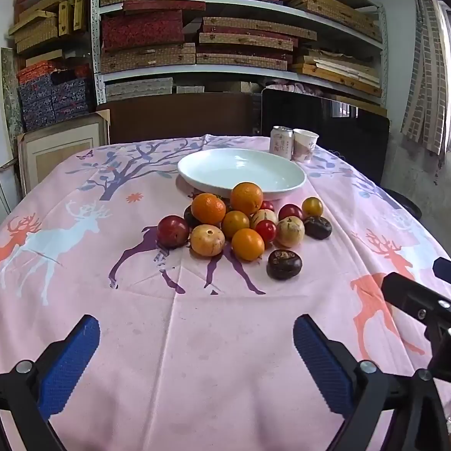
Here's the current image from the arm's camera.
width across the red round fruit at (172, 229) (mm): 41
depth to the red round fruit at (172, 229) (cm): 29.0
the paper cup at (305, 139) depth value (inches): 20.6
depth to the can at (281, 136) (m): 0.534
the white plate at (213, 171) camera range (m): 0.489
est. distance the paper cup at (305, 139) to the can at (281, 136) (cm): 6.6
